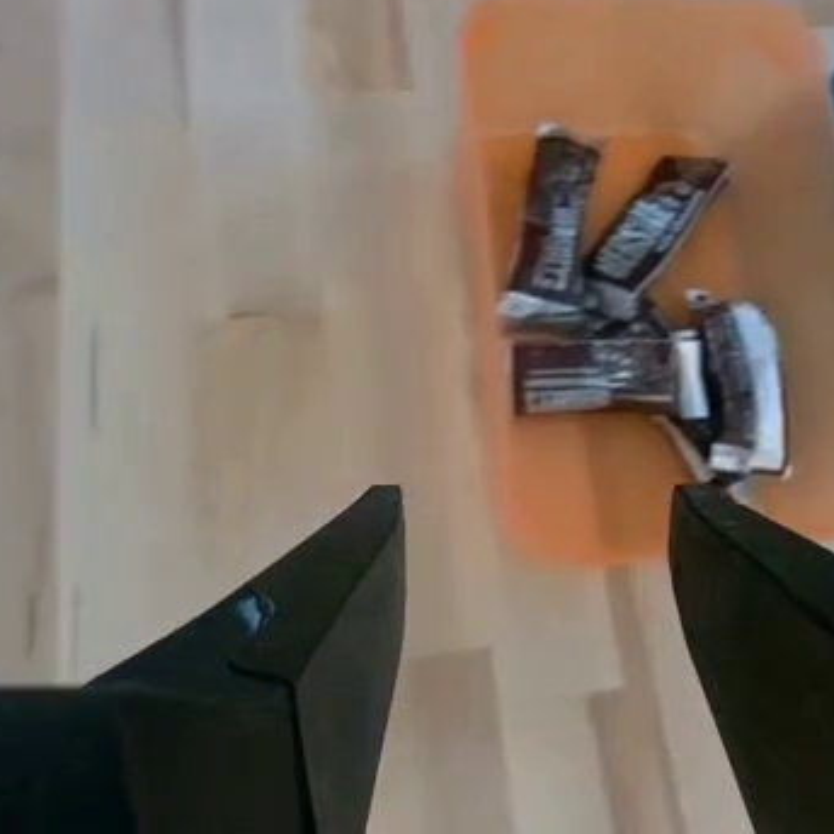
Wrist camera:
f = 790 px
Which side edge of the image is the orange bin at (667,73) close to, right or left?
right
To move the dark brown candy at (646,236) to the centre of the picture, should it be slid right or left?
left
